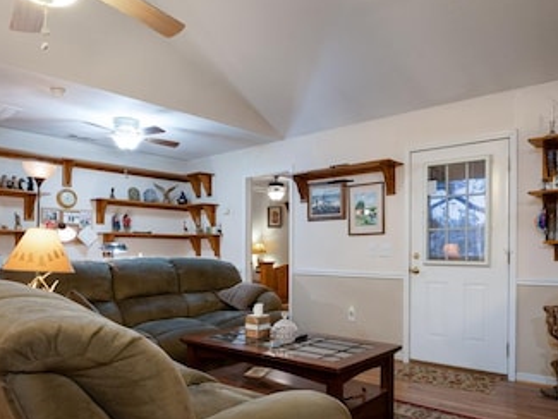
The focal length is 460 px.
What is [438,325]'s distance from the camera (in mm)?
4018

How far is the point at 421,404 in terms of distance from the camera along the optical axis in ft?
9.86

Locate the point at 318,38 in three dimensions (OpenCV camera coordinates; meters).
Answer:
(0.35, -1.42, 3.97)

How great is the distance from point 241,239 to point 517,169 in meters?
3.43

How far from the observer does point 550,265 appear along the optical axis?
3.45 m

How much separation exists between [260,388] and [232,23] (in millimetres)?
3040

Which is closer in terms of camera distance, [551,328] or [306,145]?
[551,328]

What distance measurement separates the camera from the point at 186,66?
4.55 m

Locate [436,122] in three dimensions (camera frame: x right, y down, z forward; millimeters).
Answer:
(1477, -788, 4211)

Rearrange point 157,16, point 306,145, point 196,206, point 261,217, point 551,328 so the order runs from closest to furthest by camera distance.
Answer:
1. point 157,16
2. point 551,328
3. point 306,145
4. point 196,206
5. point 261,217

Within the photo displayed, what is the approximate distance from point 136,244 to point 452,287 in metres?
3.88

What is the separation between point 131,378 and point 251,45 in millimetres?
3788

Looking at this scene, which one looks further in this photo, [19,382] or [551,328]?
[551,328]

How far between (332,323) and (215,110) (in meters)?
2.54

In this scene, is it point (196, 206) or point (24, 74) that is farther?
point (196, 206)

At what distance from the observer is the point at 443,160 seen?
412 centimetres

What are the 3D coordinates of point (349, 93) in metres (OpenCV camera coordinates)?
(0.69, -1.09, 4.43)

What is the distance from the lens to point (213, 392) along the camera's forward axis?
1805 millimetres

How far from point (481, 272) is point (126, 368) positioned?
354 cm

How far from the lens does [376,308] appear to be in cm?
448

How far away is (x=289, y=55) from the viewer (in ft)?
13.9

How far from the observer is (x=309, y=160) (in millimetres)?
5183

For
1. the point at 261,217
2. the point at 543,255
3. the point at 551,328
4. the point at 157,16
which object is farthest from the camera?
the point at 261,217
